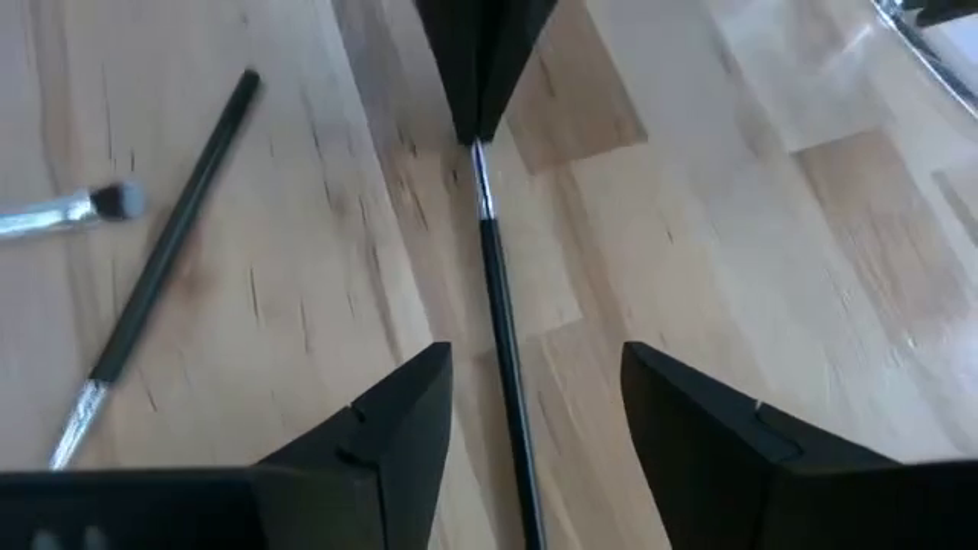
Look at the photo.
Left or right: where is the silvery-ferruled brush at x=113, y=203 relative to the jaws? To line up with the silvery-ferruled brush at x=113, y=203, the gripper must shift left.
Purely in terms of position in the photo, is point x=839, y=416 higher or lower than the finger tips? Point x=839, y=416 is lower in the photo.
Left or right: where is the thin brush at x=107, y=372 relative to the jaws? To line up with the thin brush at x=107, y=372, the gripper must shift left.
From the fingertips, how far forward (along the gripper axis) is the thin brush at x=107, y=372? Measured along the approach axis, the fingertips are short of the thin brush at x=107, y=372 by 1.9 cm.
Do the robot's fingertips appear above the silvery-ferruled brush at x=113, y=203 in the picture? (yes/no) No.
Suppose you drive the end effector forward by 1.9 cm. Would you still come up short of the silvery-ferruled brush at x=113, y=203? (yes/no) yes
